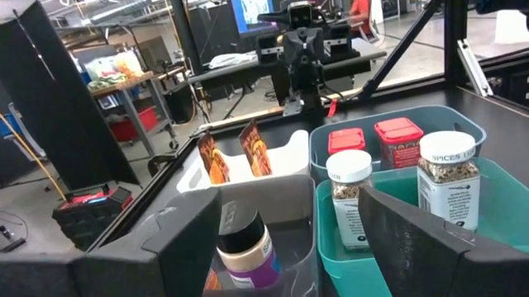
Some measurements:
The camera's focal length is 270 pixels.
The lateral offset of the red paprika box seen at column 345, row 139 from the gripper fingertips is 10 cm right.
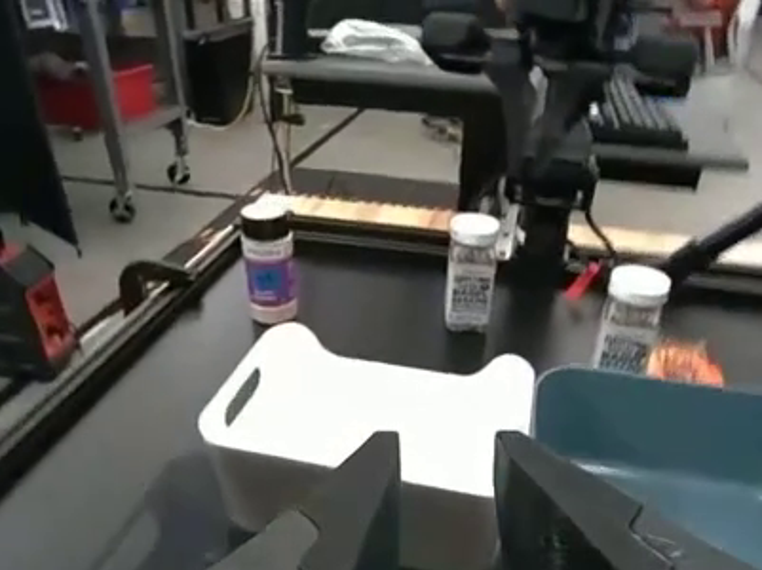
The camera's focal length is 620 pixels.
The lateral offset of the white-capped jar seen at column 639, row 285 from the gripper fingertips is 18 cm right.
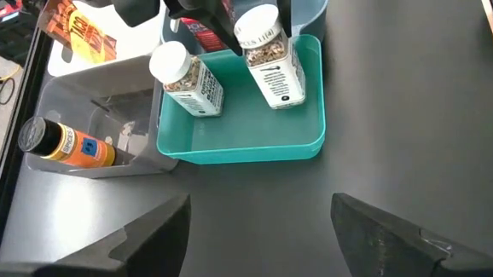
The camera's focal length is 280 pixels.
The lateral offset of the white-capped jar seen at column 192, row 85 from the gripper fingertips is 6 cm left.
